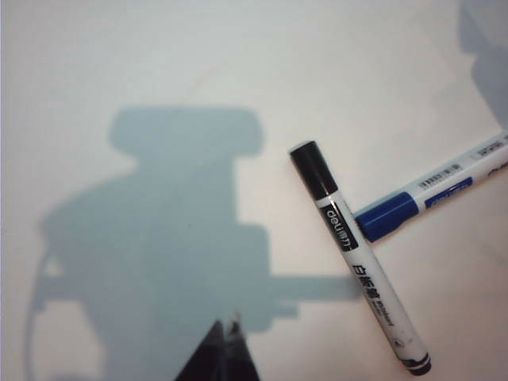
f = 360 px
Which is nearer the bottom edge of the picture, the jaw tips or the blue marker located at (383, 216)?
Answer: The jaw tips
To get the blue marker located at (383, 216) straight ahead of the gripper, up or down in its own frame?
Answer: Down
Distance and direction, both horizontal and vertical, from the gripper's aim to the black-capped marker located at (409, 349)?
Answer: Right by 9.0 centimeters, down by 9.2 centimeters
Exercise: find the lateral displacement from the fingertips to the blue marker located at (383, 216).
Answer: Right by 7.5 centimeters
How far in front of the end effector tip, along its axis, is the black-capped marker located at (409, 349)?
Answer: 6.8 centimeters
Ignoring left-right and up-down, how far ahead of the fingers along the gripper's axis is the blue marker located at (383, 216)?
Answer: 10.1 centimeters
